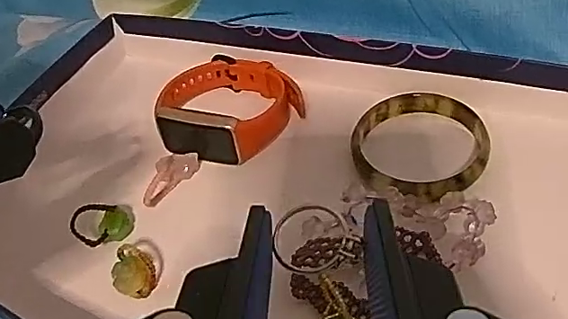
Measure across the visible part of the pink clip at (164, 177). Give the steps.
Physical span ≈ 2.9 cm
Endpoints: (142, 195), (191, 156)
Span in pixels = √((191 − 142)² + (195 − 156)²) = 63 px
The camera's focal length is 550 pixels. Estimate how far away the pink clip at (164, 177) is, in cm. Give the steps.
Depth = focal length × physical span / span in pixels = 550 × 2.9 / 63 = 25.3 cm
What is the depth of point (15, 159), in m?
0.146
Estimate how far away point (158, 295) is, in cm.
20.0
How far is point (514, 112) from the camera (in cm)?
25.0
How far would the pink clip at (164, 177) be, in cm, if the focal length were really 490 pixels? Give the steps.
Depth = focal length × physical span / span in pixels = 490 × 2.9 / 63 = 22.6 cm
